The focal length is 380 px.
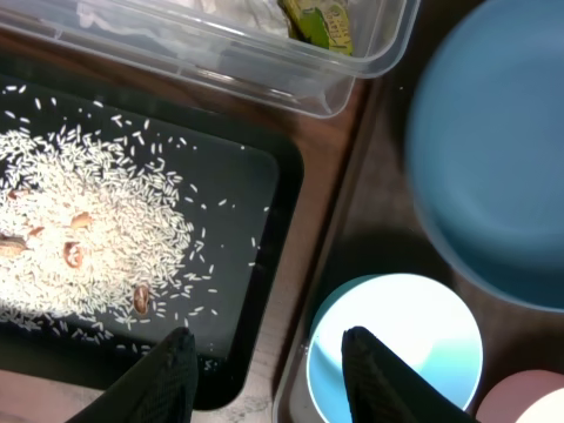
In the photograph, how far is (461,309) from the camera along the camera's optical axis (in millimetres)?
256

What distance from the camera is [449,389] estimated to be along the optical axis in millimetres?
273

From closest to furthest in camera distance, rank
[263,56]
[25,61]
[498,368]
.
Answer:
[263,56]
[25,61]
[498,368]

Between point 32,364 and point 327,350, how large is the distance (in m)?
0.211

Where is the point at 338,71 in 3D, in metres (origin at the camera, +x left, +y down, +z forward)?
(-0.027, -0.067, 0.184)

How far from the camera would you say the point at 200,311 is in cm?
27.8

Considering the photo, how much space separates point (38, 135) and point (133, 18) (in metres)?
0.110

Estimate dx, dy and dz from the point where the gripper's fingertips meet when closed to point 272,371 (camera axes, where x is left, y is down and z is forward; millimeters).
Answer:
(3, 89, 196)

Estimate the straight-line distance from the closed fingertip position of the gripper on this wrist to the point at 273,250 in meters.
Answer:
0.182

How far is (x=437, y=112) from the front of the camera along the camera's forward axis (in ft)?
0.959

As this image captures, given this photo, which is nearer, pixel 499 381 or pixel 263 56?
pixel 263 56

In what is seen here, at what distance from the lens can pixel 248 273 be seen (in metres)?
0.282

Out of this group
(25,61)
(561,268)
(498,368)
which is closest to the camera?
(25,61)

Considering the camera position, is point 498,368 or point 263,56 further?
point 498,368

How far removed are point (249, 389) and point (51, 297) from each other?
0.524ft

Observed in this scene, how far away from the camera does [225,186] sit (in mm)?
275

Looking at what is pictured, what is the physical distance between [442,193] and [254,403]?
0.707ft

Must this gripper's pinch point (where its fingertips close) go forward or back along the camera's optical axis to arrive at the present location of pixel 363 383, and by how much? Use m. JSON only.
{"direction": "back", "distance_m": 0.022}

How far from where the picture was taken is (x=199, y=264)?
0.276 meters

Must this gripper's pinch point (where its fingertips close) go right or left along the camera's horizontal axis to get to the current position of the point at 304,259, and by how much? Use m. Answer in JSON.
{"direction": "right", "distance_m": 0.022}

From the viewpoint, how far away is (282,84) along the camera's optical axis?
0.842 feet

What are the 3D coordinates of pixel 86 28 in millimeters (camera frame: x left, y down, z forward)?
(126, -118, 239)

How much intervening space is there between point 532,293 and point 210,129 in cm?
25.4

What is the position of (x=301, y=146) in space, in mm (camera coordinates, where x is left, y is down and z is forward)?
(-14, -48, 283)

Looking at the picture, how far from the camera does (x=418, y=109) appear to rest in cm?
27.0

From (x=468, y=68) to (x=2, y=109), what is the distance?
33.1 centimetres

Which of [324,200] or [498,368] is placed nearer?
[324,200]
